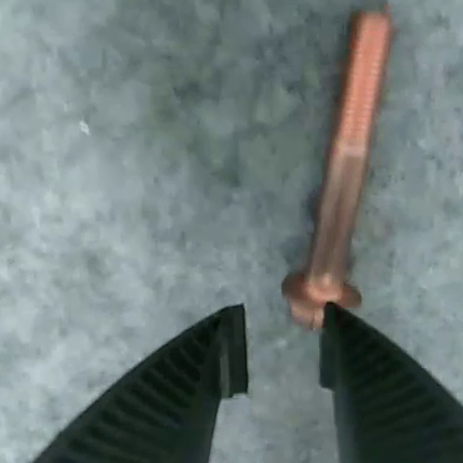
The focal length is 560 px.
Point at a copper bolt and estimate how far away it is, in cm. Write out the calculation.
Position in the image: (339, 164)
Edge pixels: (317, 326), (354, 14)
Apparent size = sqrt((354 - 317)^2 + (326 - 14)^2) = 314 px
Physical size ≈ 7.5 cm
Depth = focal length * physical size / apparent size = 560 * 7.5 / 314 = 13.4 cm
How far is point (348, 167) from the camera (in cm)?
13.2
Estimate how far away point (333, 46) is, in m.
0.13
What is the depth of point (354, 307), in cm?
15.0
